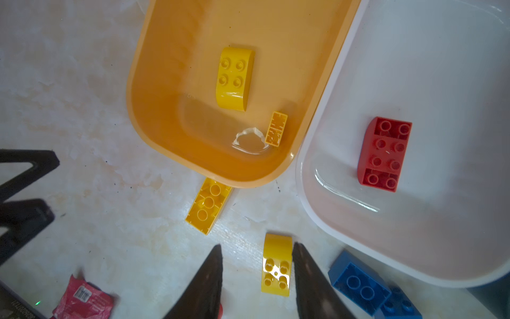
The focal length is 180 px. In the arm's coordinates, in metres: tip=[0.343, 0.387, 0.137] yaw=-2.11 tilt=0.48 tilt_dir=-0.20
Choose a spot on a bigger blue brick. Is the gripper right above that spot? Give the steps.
Bigger blue brick: pixel (355, 279)
Where the gripper would land: (272, 195)
Offset right in the picture ≈ 0.086 m
Offset up in the picture ≈ -0.073 m
Picture right, in the arm's axes = (cos(yaw), sin(yaw)) = (cos(-2.11), sin(-2.11)) = (-0.513, -0.858)
Picture up, in the arm's axes = (-sin(yaw), cos(yaw)) = (0.858, -0.513)
Move = offset right · picture right + offset up · picture up = 0.086 · (-0.513, -0.858) + (-0.073) · (0.858, -0.513) = (-0.107, -0.036) m
Target = tip + move = (0.343, 0.387) + (-0.107, -0.036) = (0.236, 0.351) m
Distance to move = √((-0.107)² + (-0.036)²) = 0.113 m
Lined up (within 0.02 m)? 0.113 ≥ 0.02, so no
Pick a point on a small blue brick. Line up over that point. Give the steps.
Small blue brick: pixel (399, 308)
Where the gripper would land: (272, 195)
Offset right in the picture ≈ 0.124 m
Offset up in the picture ≈ -0.092 m
Picture right, in the arm's axes = (cos(yaw), sin(yaw)) = (cos(-2.11), sin(-2.11)) = (-0.513, -0.858)
Picture up, in the arm's axes = (-sin(yaw), cos(yaw)) = (0.858, -0.513)
Move = offset right · picture right + offset up · picture up = 0.124 · (-0.513, -0.858) + (-0.092) · (0.858, -0.513) = (-0.143, -0.059) m
Target = tip + move = (0.343, 0.387) + (-0.143, -0.059) = (0.200, 0.328) m
Distance to move = √((-0.143)² + (-0.059)²) = 0.155 m
Lined up before moving (within 0.02 m)? 0.155 ≥ 0.02, so no
